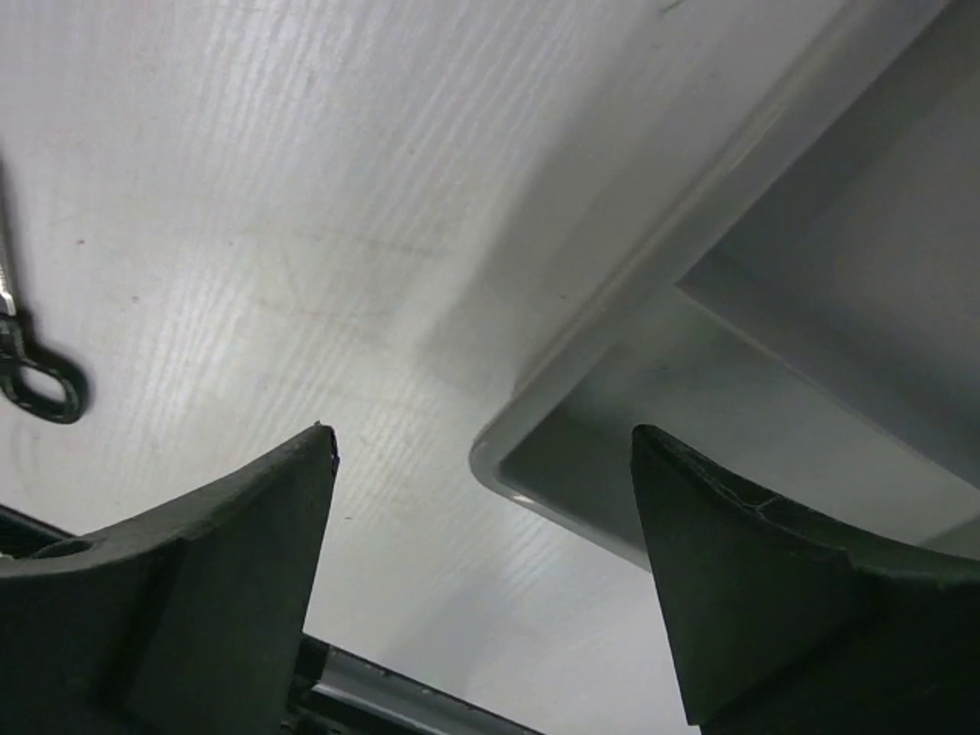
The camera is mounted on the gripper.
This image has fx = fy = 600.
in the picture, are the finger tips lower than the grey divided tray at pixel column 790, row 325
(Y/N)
Y.
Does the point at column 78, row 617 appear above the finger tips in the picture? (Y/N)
N.
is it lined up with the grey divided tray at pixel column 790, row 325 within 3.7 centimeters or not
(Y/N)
N.
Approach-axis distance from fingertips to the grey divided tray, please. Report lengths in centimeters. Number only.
2.1
